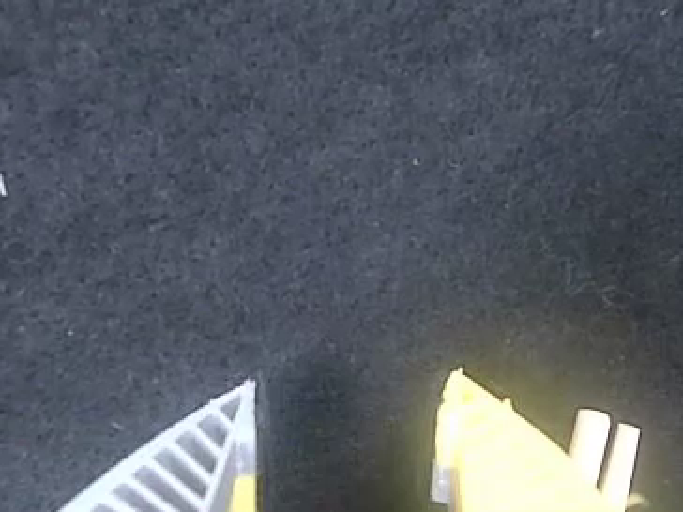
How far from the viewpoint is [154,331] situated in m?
0.133

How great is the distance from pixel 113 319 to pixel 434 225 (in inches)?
2.09

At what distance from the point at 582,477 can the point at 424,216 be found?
0.052m

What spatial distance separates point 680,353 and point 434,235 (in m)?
0.049

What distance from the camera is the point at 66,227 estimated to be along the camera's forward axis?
13.0 centimetres

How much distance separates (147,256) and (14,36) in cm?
3.7

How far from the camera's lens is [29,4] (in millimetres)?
127

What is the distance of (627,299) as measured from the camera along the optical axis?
0.478ft

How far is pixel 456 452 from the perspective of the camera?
109 mm

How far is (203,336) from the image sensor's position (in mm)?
134

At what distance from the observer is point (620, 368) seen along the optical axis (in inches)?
5.75

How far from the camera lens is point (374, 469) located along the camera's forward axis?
5.49 inches

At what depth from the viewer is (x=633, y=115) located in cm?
14.4

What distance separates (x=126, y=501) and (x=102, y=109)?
61 mm

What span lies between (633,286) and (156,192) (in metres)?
0.081

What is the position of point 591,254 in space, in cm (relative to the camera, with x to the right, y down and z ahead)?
(4.2, 0.0, 14.4)

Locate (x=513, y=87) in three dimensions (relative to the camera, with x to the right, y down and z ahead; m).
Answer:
(0.028, -0.028, 0.141)

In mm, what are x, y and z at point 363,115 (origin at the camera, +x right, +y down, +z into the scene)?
(3, -22, 137)
